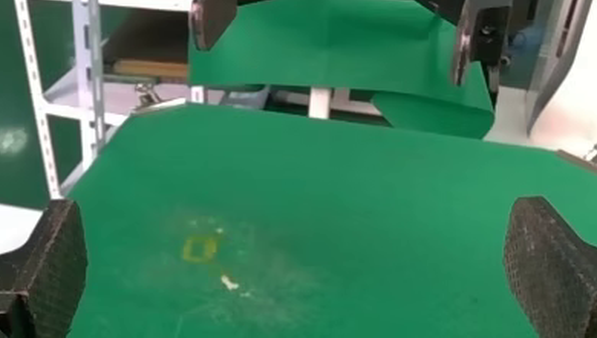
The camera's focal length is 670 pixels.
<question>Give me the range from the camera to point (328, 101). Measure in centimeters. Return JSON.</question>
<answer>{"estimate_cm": 159.0}</answer>
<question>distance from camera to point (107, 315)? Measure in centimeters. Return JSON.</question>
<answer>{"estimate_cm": 54.1}</answer>
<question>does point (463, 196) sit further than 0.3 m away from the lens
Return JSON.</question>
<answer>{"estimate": true}</answer>
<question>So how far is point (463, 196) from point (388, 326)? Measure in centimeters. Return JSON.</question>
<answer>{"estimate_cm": 22.5}</answer>
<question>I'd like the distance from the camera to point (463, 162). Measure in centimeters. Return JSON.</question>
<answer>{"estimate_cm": 80.2}</answer>
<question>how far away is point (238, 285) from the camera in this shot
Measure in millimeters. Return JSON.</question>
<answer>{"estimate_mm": 589}</answer>
